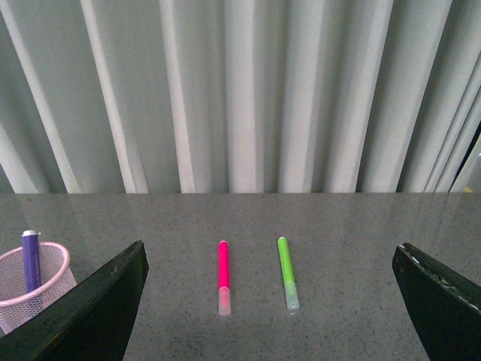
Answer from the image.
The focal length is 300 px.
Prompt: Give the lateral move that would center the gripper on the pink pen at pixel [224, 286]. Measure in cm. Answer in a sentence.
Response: The left/right gap between the gripper fingers and the pink pen at pixel [224, 286] measures 3.2 cm to the left.

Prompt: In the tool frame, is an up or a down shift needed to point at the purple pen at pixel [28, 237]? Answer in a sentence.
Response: For pointing at the purple pen at pixel [28, 237], the required vertical shift in the gripper's frame is down.

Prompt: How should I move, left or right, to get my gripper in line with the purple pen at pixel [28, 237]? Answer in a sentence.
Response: To center on the purple pen at pixel [28, 237], the arm must translate left.

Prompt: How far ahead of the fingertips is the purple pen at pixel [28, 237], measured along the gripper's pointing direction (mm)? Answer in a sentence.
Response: The forward distance from the fingertips along the tool axis to the purple pen at pixel [28, 237] is 187 mm.

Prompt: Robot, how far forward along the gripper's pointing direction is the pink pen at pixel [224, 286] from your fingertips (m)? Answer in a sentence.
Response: In the pointing direction, the distance still to close between the jaws and the pink pen at pixel [224, 286] is 0.212 m.

